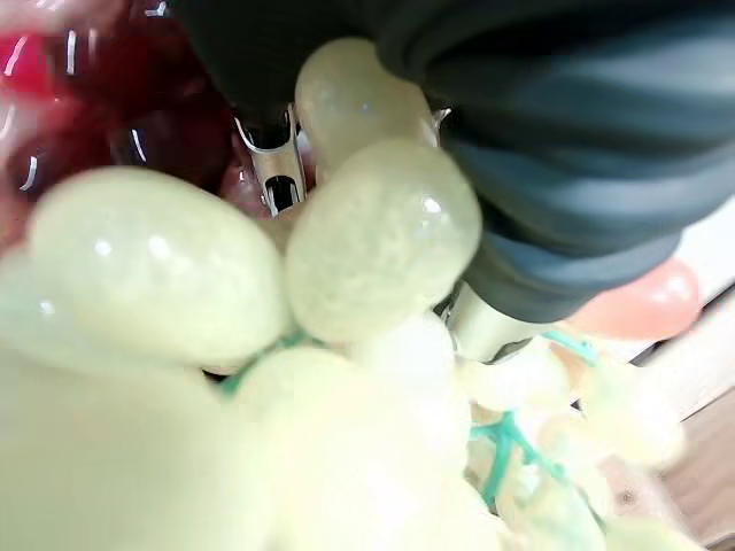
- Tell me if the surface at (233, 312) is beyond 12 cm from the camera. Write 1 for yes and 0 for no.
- 0
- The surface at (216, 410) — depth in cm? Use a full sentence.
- In camera coordinates, the surface at (216, 410) has a depth of 6.6 cm.
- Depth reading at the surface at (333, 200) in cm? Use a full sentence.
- The distance from the camera to the surface at (333, 200) is 6.3 cm.
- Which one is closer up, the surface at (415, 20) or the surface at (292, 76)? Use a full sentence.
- Of the surface at (415, 20) and the surface at (292, 76), the lower depth value goes to the surface at (415, 20).
